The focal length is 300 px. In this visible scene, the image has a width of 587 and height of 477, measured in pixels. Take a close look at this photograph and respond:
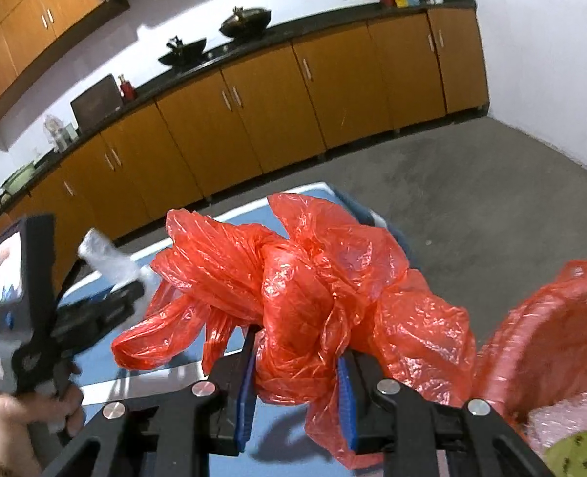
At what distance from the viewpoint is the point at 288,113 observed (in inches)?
59.33

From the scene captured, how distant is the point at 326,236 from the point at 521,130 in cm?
192.2

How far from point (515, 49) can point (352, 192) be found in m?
1.281

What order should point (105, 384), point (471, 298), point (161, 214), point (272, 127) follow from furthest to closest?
point (161, 214) → point (272, 127) → point (471, 298) → point (105, 384)

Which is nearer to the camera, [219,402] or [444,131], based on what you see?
[219,402]

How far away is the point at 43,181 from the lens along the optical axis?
4.743 ft

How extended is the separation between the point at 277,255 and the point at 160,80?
2170 mm

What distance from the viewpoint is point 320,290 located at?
10.1 centimetres

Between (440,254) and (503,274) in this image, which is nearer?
(503,274)

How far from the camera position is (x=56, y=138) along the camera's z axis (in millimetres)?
1620

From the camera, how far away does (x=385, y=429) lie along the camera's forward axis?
6.2 cm

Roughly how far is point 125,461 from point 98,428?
1.1 centimetres

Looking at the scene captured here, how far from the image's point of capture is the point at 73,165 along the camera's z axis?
1.447 meters

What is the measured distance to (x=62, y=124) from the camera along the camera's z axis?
1.618 m

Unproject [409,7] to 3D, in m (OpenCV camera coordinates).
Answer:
(0.618, -1.266, 1.190)

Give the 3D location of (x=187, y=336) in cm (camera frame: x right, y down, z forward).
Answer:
(-4.9, 4.5, 12.8)

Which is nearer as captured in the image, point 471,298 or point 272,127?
point 471,298

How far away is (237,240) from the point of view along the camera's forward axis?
0.121m

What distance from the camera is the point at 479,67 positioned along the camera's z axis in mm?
1380

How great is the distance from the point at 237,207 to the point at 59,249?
136.6 cm

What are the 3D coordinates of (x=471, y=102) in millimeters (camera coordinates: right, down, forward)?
(1113, -873, 1524)

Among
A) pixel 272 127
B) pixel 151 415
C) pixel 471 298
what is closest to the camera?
pixel 151 415

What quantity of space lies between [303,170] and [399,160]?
21.18 inches
